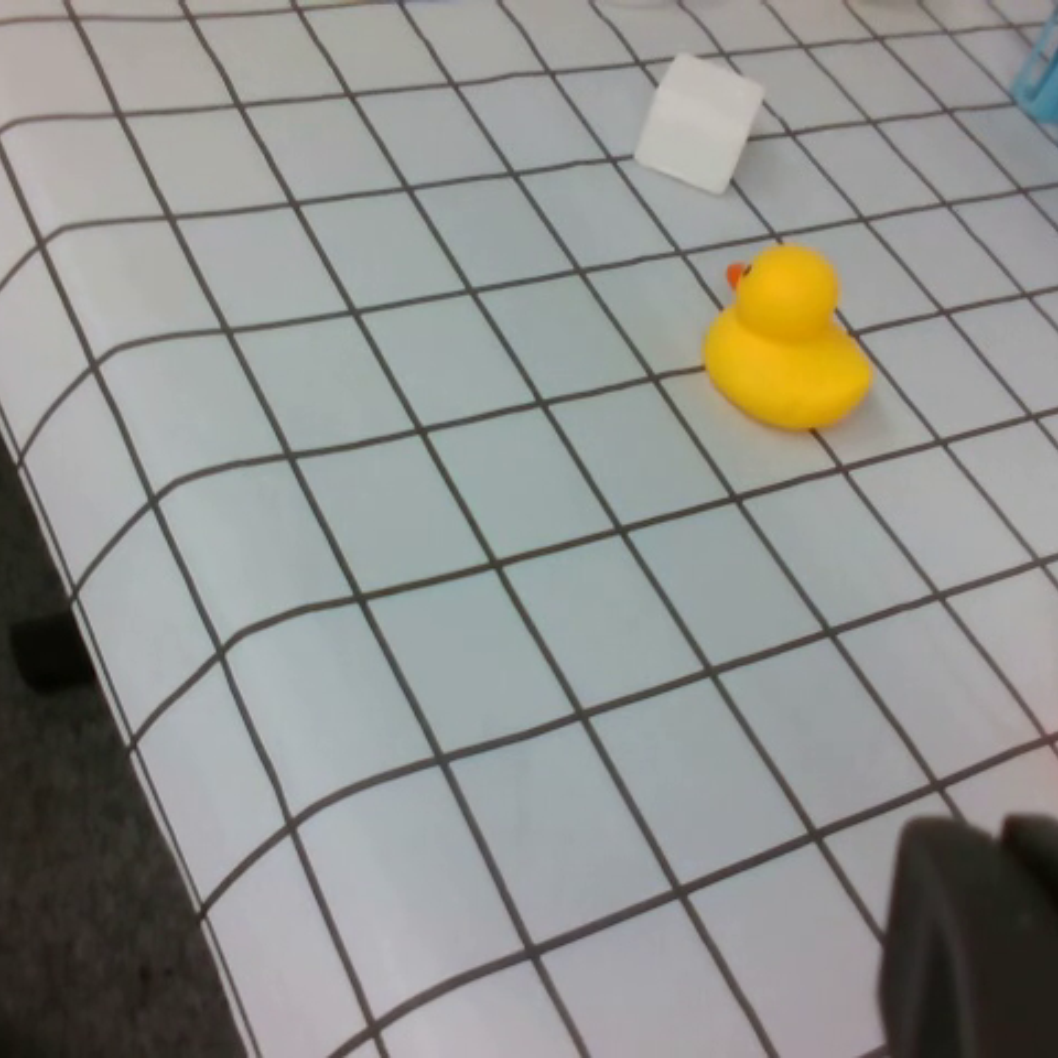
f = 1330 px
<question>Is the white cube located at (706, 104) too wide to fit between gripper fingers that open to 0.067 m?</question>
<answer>Nope</answer>
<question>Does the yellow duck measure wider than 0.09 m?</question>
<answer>Nope</answer>
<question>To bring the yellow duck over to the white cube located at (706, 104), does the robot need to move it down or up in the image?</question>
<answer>Up</answer>
